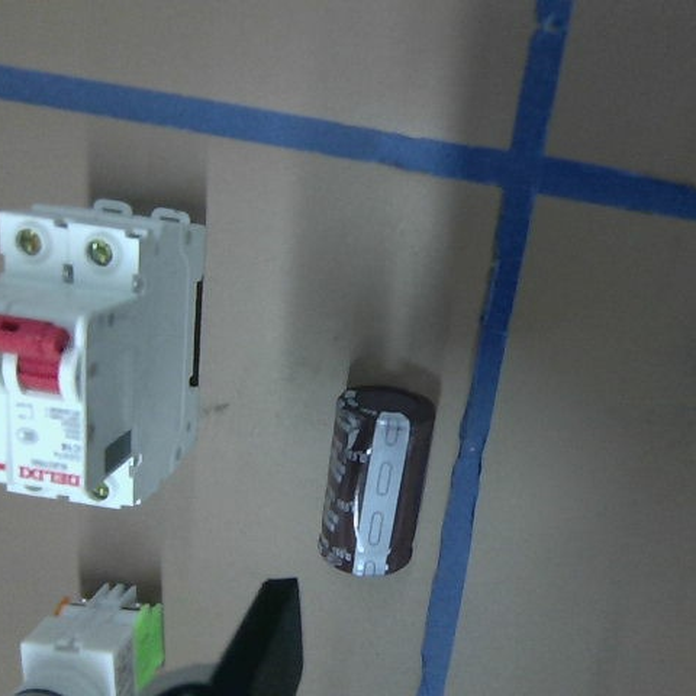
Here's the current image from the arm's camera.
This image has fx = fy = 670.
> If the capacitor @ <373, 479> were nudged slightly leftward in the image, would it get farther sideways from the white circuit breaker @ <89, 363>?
no
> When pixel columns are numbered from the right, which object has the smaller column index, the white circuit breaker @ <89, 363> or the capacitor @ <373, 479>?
the capacitor
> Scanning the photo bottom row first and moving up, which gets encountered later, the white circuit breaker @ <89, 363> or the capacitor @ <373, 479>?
the white circuit breaker
